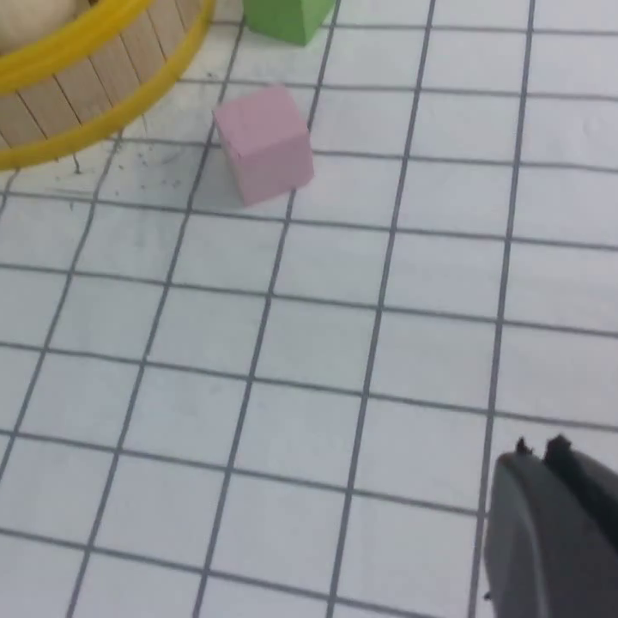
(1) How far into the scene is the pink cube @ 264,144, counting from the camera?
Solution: 333mm
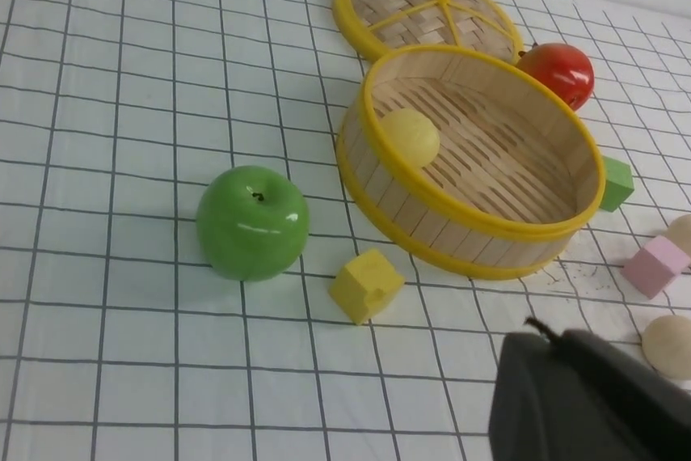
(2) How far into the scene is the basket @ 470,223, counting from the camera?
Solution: 546mm
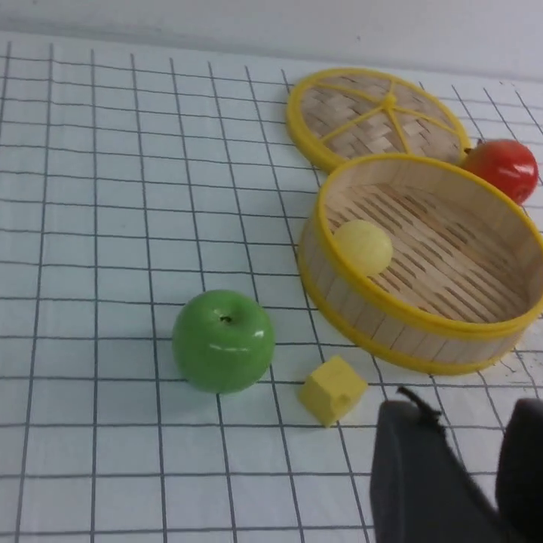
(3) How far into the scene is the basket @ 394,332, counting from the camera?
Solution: 564mm
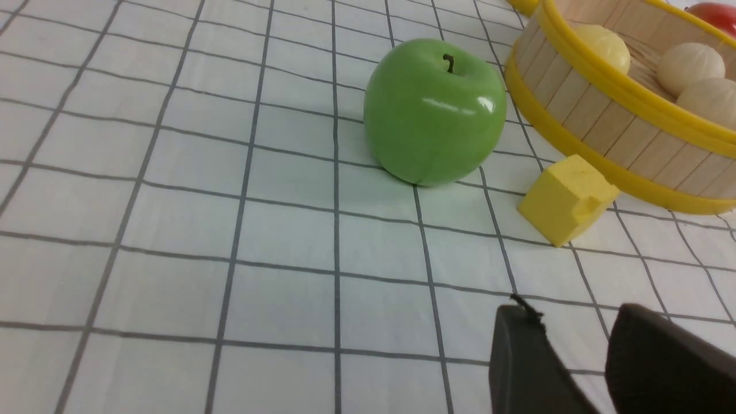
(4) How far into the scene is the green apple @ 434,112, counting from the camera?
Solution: 264mm
